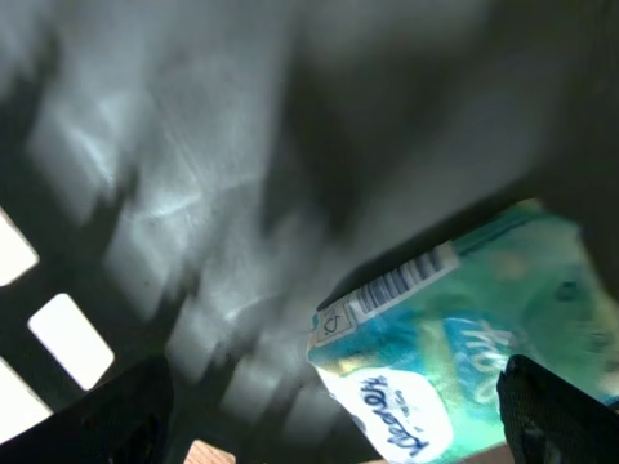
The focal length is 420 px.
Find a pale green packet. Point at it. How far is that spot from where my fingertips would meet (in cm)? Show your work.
Where the fingertips would meet: pixel (327, 381), depth ~ 9.5 cm
Pale green packet: pixel (499, 297), depth ~ 9.9 cm
Forward = object depth - fingertip depth = 9.9 - 9.5 = 0.4 cm
Right of the fingertips ~ 4.1 cm
Down from the fingertips ~ -1.8 cm
Total distance = sqrt(forward**2 + right**2 + down**2) = sqrt(0.4**2 + 4.1**2 + (-1.8)**2) = 4.5 cm
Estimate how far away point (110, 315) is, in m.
0.125
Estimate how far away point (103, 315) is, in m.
0.123
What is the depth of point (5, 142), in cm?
10.6
